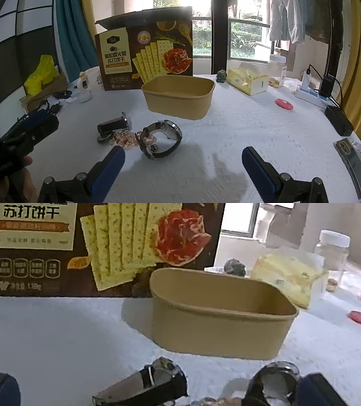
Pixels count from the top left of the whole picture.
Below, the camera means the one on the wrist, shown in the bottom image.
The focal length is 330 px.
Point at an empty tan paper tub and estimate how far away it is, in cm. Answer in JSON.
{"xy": [219, 311], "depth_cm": 30.7}
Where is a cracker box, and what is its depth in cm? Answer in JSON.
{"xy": [96, 215], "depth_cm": 38.8}
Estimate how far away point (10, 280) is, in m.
0.38
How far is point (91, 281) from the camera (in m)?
0.42
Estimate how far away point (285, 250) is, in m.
0.55
